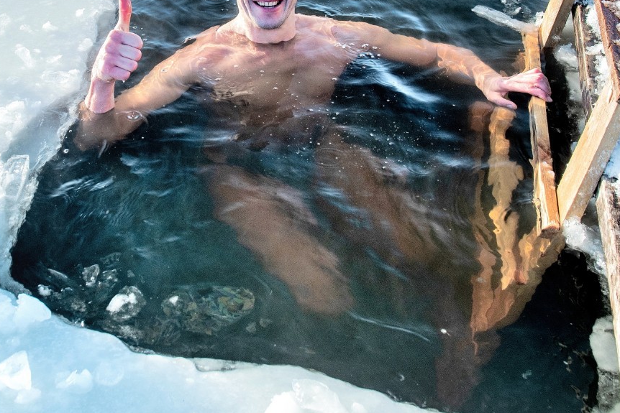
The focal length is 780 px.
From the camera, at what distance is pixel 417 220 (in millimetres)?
2862

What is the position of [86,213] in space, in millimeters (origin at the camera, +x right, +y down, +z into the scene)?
(-834, 24, 2946)

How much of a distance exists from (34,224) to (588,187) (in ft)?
6.36

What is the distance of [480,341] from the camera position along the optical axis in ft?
8.19

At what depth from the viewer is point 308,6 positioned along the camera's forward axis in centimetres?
422

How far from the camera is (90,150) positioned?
3.16m

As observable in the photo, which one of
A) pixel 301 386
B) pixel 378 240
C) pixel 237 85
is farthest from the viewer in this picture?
pixel 237 85

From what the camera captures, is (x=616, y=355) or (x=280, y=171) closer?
(x=616, y=355)

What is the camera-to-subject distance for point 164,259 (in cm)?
277

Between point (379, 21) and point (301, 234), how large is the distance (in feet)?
5.68

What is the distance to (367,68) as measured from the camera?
3.60m

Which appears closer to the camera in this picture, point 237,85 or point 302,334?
point 302,334

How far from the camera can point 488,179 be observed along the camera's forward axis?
9.95 ft

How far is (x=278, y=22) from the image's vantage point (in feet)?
11.1

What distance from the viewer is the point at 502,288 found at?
2.62m

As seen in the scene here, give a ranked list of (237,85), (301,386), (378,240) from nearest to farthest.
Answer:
(301,386), (378,240), (237,85)

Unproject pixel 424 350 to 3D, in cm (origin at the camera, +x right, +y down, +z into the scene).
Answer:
(36, 45, 247)

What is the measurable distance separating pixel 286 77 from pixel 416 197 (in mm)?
894

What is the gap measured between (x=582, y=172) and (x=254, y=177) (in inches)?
48.6

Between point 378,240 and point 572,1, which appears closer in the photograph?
point 378,240

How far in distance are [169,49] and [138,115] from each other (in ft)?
2.30

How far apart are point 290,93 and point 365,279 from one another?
1.07 meters

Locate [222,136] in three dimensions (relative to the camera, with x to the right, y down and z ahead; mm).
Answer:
(-366, -294, 3260)
